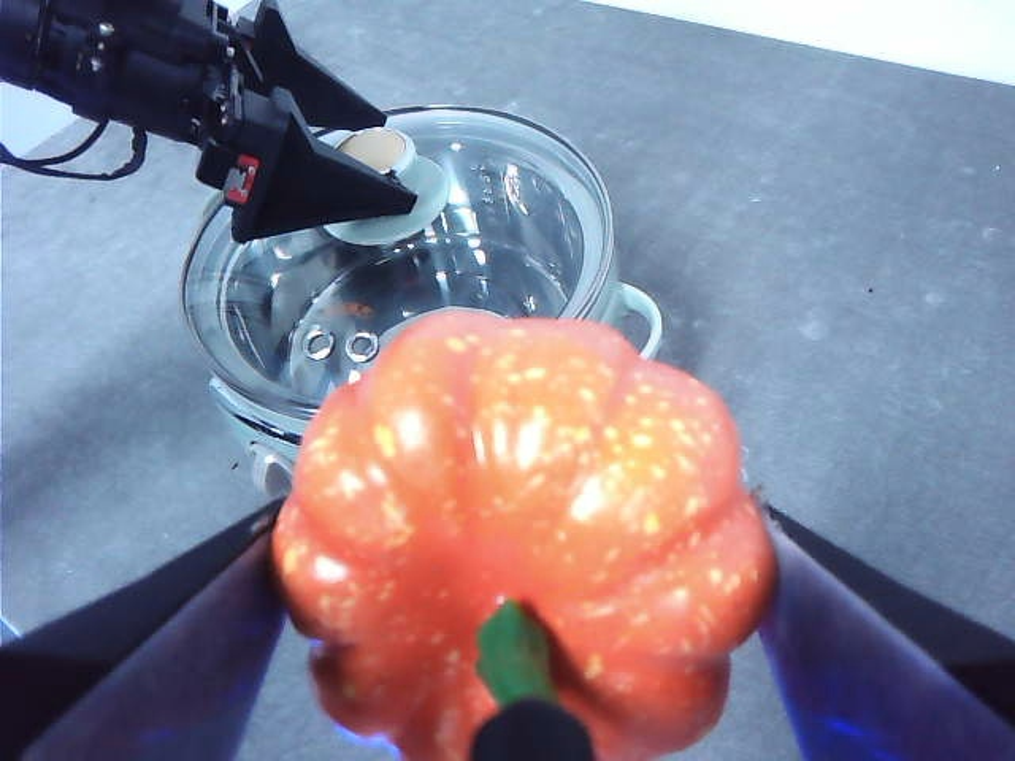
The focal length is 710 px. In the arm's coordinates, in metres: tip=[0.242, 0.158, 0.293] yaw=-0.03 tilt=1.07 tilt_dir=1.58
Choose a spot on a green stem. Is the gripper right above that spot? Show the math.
Green stem: at (511, 653)
Where the gripper would land: (519, 516)
Offset right in the picture: about 0.001 m
Offset up in the picture: about -0.036 m
Picture right, in the arm's axes = (cos(yaw), sin(yaw)) = (cos(-0.03), sin(-0.03)) = (1.000, -0.030)
Picture up, in the arm's axes = (-sin(yaw), cos(yaw)) = (0.030, 1.000)
Move = offset right * picture right + offset up * picture up = 0.001 * (1.000, -0.030) + (-0.036) * (0.030, 1.000) = (0.000, -0.036) m
New position = tip + move = (0.242, 0.158) + (0.000, -0.036) = (0.242, 0.122) m
Length of the move = sqrt(0.000^2 + (-0.036)^2) = 0.036 m
Lined up (within 0.02 m)? 0.036 >= 0.02, so no
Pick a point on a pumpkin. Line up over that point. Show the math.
Pumpkin: at (524, 541)
Where the gripper would land: (519, 516)
Offset right in the picture: about 0.003 m
Offset up in the picture: about -0.020 m
Picture right, in the arm's axes = (cos(yaw), sin(yaw)) = (cos(-0.03), sin(-0.03)) = (1.000, -0.030)
Picture up, in the arm's axes = (-sin(yaw), cos(yaw)) = (0.030, 1.000)
Move = offset right * picture right + offset up * picture up = 0.003 * (1.000, -0.030) + (-0.020) * (0.030, 1.000) = (0.002, -0.020) m
New position = tip + move = (0.242, 0.158) + (0.002, -0.020) = (0.244, 0.138) m
Length of the move = sqrt(0.002^2 + (-0.020)^2) = 0.02010 m
Lined up to begin with (within 0.02 m)? 0.02010 >= 0.02, so no
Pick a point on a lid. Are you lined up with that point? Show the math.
Lid: at (478, 240)
Where the gripper would land: (519, 516)
Offset right in the picture: about -0.044 m
Offset up in the picture: about 0.328 m
Picture right, in the arm's axes = (cos(yaw), sin(yaw)) = (cos(-0.03), sin(-0.03)) = (1.000, -0.030)
Picture up, in the arm's axes = (-sin(yaw), cos(yaw)) = (0.030, 1.000)
Move = offset right * picture right + offset up * picture up = -0.044 * (1.000, -0.030) + 0.328 * (0.030, 1.000) = (-0.034, 0.329) m
New position = tip + move = (0.242, 0.158) + (-0.034, 0.329) = (0.208, 0.487) m
Length of the move = sqrt((-0.034)^2 + 0.329^2) = 0.331 m
Lined up (within 0.02 m)? 0.331 >= 0.02, so no
